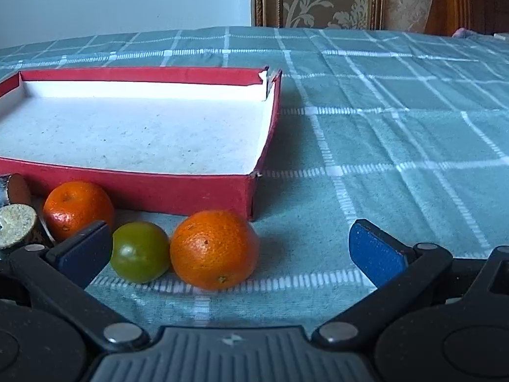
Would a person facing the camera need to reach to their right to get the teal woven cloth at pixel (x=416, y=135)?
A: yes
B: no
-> B
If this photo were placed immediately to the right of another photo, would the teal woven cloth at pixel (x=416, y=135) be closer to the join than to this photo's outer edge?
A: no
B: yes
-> A
